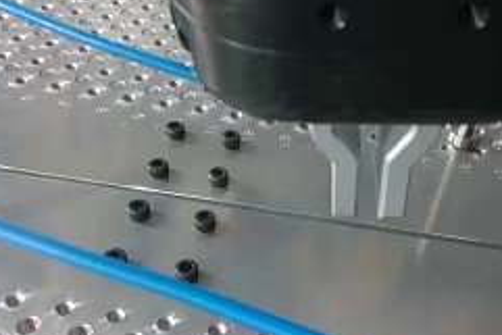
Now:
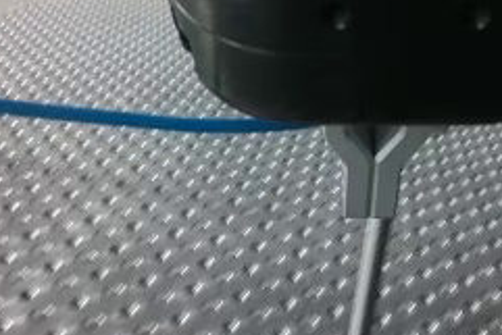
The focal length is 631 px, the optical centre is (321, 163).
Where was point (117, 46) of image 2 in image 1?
out of view
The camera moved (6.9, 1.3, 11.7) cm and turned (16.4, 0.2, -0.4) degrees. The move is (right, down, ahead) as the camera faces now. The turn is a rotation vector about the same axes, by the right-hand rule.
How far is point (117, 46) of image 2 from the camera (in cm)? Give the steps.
In image 1: out of view, so can't triangulate
Estimated depth ≈ 55.6 cm
